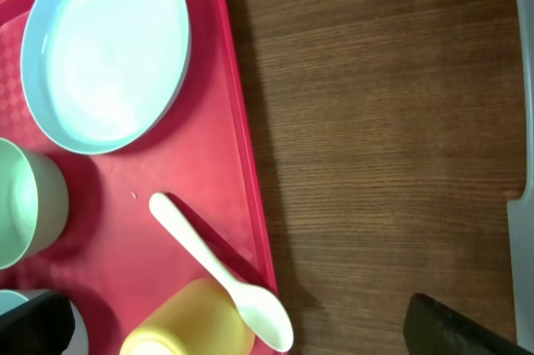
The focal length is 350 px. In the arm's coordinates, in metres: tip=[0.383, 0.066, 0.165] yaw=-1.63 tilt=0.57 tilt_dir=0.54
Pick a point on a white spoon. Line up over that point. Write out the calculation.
White spoon: pixel (258, 306)
Going straight down, the gripper lands at: (316, 235)
Gap right in the image ≈ -0.037 m
Gap up in the image ≈ -0.050 m
Image right, in the arm's axes = (cos(yaw), sin(yaw)) = (cos(-1.63), sin(-1.63)) = (-0.059, -0.998)
Image up, in the arm's axes = (-sin(yaw), cos(yaw)) = (0.998, -0.059)
Move = gap right × image right + gap up × image up = -0.037 × (-0.059, -0.998) + (-0.050) × (0.998, -0.059) = (-0.048, 0.040) m
New position = tip + move = (0.383, 0.066) + (-0.048, 0.040) = (0.335, 0.106) m
Distance to move = √((-0.048)² + 0.040²) = 0.062 m
Lined up before the move (within 0.02 m)? 0.062 ≥ 0.02, so no
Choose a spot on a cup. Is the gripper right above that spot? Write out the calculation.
Cup: pixel (10, 197)
Going straight down, the gripper lands at: (316, 235)
Gap right in the image ≈ -0.313 m
Gap up in the image ≈ 0.023 m
Image right, in the arm's axes = (cos(yaw), sin(yaw)) = (cos(-1.63), sin(-1.63)) = (-0.059, -0.998)
Image up, in the arm's axes = (-sin(yaw), cos(yaw)) = (0.998, -0.059)
Move = gap right × image right + gap up × image up = -0.313 × (-0.059, -0.998) + 0.023 × (0.998, -0.059) = (0.041, 0.311) m
New position = tip + move = (0.383, 0.066) + (0.041, 0.311) = (0.424, 0.377) m
Distance to move = √(0.041² + 0.311²) = 0.314 m
Lined up (within 0.02 m)? 0.314 ≥ 0.02, so no
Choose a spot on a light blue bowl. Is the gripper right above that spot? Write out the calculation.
Light blue bowl: pixel (106, 49)
Going straight down, the gripper lands at: (316, 235)
Gap right in the image ≈ -0.190 m
Gap up in the image ≈ 0.161 m
Image right, in the arm's axes = (cos(yaw), sin(yaw)) = (cos(-1.63), sin(-1.63)) = (-0.059, -0.998)
Image up, in the arm's axes = (-sin(yaw), cos(yaw)) = (0.998, -0.059)
Move = gap right × image right + gap up × image up = -0.190 × (-0.059, -0.998) + 0.161 × (0.998, -0.059) = (0.172, 0.180) m
New position = tip + move = (0.383, 0.066) + (0.172, 0.180) = (0.555, 0.246) m
Distance to move = √(0.172² + 0.180²) = 0.249 m
Lined up (within 0.02 m)? 0.249 ≥ 0.02, so no
